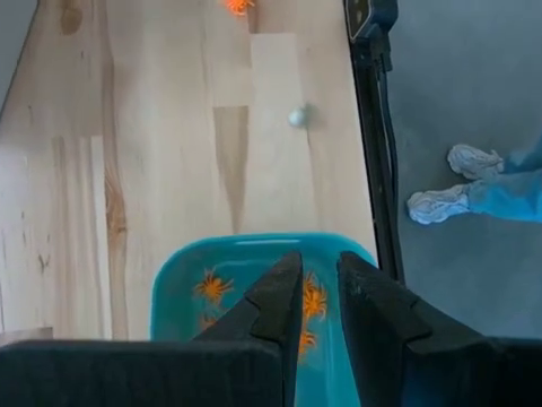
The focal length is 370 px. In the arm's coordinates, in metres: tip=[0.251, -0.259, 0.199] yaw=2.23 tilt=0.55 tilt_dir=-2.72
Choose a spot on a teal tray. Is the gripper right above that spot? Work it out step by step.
Teal tray: pixel (177, 295)
Spot straight below the gripper: (269, 272)
Error right in the image ≈ -0.070 m
Error up in the image ≈ -0.017 m
Image right, in the arm's axes = (cos(yaw), sin(yaw)) = (cos(2.23), sin(2.23)) = (-0.612, 0.790)
Image up, in the arm's axes = (-sin(yaw), cos(yaw)) = (-0.790, -0.612)
Move = error right · image right + error up · image up = -0.070 · (-0.612, 0.790) + (-0.017) · (-0.790, -0.612) = (0.056, -0.045) m
Target = tip + move = (0.251, -0.259) + (0.056, -0.045) = (0.307, -0.304) m
Length of the move = √(0.056² + (-0.045)²) = 0.072 m
Lined up (within 0.02 m)? 0.072 ≥ 0.02, so no
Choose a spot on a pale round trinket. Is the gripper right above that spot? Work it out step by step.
Pale round trinket: pixel (297, 115)
Spot straight below the gripper: (269, 272)
Error right in the image ≈ 0.025 m
Error up in the image ≈ 0.140 m
Image right, in the arm's axes = (cos(yaw), sin(yaw)) = (cos(2.23), sin(2.23)) = (-0.612, 0.790)
Image up, in the arm's axes = (-sin(yaw), cos(yaw)) = (-0.790, -0.612)
Move = error right · image right + error up · image up = 0.025 · (-0.612, 0.790) + 0.140 · (-0.790, -0.612) = (-0.126, -0.066) m
Target = tip + move = (0.251, -0.259) + (-0.126, -0.066) = (0.125, -0.325) m
Length of the move = √((-0.126)² + (-0.066)²) = 0.142 m
Lined up (within 0.02 m)? 0.142 ≥ 0.02, so no
